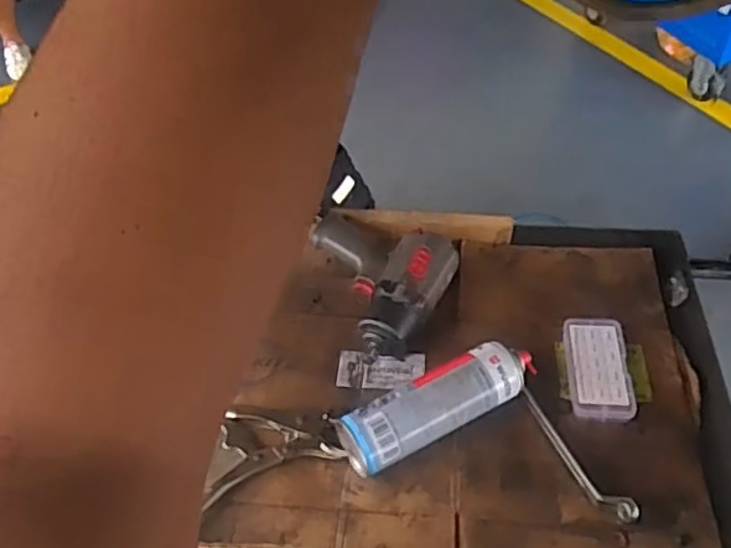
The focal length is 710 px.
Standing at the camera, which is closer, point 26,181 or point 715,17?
point 26,181

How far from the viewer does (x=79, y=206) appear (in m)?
0.159

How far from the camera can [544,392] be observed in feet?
2.618

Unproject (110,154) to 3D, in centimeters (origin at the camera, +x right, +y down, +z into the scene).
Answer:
(-5.8, -2.7, 16.2)

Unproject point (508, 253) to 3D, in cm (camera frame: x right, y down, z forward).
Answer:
(18.8, -2.7, 93.5)

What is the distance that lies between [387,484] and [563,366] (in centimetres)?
25.1

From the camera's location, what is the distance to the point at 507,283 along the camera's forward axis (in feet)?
2.990

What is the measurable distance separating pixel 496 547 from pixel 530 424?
0.137m

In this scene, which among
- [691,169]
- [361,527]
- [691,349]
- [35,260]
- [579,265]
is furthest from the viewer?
[691,169]

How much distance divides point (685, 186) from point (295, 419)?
2.074 meters

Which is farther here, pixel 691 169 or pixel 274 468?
pixel 691 169

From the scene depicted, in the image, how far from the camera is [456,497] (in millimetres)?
721

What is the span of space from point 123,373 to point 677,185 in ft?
8.424

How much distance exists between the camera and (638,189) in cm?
250.8

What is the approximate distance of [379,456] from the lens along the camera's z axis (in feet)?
2.307

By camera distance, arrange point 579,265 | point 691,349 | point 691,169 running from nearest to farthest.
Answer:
1. point 691,349
2. point 579,265
3. point 691,169

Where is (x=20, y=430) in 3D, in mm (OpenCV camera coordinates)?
(-76, 34, 156)

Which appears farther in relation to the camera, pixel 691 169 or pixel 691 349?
pixel 691 169

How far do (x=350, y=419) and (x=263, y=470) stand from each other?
0.108 meters

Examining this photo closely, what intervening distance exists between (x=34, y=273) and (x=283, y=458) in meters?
0.621

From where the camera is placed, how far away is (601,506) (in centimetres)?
70.4

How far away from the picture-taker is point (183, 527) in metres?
0.180

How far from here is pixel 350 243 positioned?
90.0 centimetres
